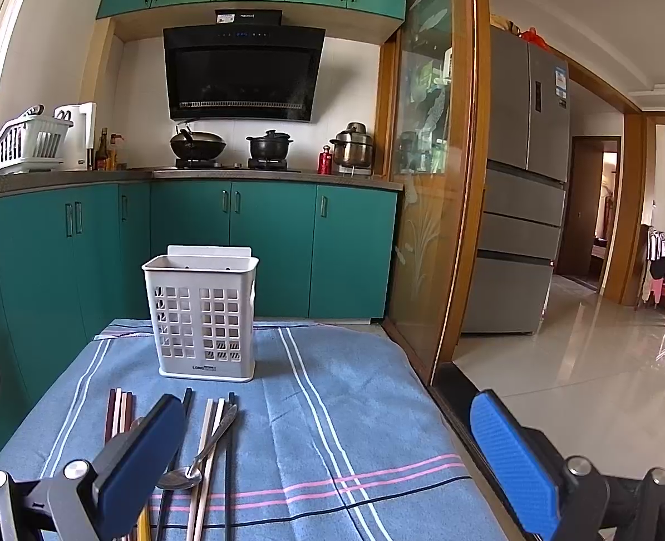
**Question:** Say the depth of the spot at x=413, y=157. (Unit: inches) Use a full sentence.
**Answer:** The camera is separated from the spot at x=413, y=157 by 65.3 inches.

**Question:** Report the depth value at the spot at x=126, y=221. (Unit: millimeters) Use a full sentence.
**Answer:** Seen from the camera, the spot at x=126, y=221 lies at a depth of 1269 millimeters.

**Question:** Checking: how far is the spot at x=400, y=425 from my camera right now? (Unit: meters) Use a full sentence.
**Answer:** The estimated depth of the spot at x=400, y=425 from the camera is 0.378 meters.

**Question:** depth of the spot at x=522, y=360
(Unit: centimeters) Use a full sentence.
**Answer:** Along the camera's viewing axis, the spot at x=522, y=360 is 164.0 centimeters out.

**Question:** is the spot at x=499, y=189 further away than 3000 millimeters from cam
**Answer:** No.

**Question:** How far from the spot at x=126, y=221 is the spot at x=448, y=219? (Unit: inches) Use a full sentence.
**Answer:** The spot at x=126, y=221 lies at a distance from the spot at x=448, y=219 of about 52.9 inches.

